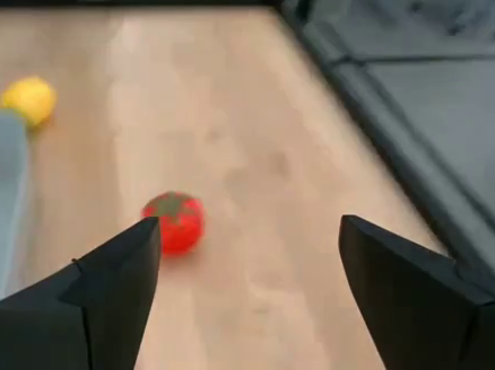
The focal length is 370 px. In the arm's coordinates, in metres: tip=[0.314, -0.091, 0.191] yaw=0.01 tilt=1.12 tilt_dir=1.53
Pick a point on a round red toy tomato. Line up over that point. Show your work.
Round red toy tomato: pixel (173, 206)
Where the gripper would land: below the image
Error right in the image ≈ -0.029 m
Error up in the image ≈ 0.119 m
Image right, in the arm's axes = (cos(yaw), sin(yaw)) = (cos(0.01), sin(0.01)) = (1.000, 0.010)
Image up, in the arm's axes = (-sin(yaw), cos(yaw)) = (-0.010, 1.000)
Move = error right × image right + error up × image up = -0.029 × (1.000, 0.010) + 0.119 × (-0.010, 1.000) = (-0.030, 0.119) m
Target = tip + move = (0.314, -0.091) + (-0.030, 0.119) = (0.284, 0.028) m
Length of the move = √((-0.030)² + 0.119²) = 0.123 m
Lined up before moving (within 0.02 m)? 0.123 ≥ 0.02, so no
